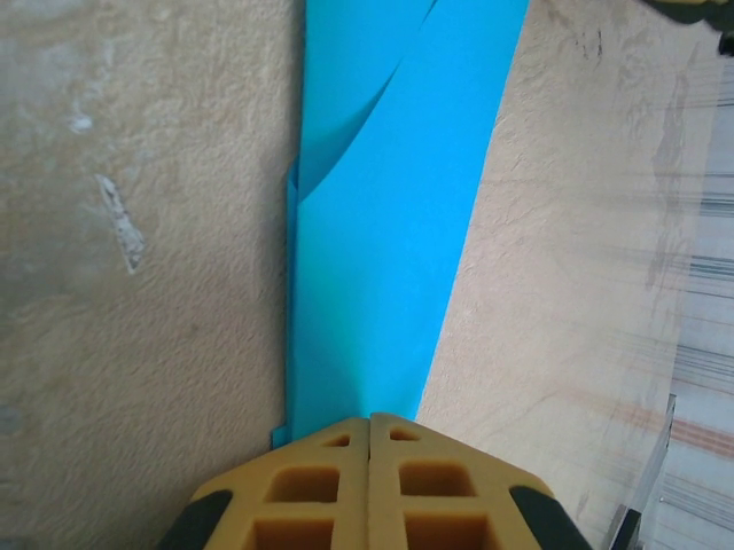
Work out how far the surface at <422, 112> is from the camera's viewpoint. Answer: 0.087 m.
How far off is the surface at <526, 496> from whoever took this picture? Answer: 0.061 m.
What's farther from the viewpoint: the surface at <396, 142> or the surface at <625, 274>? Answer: The surface at <625, 274>.
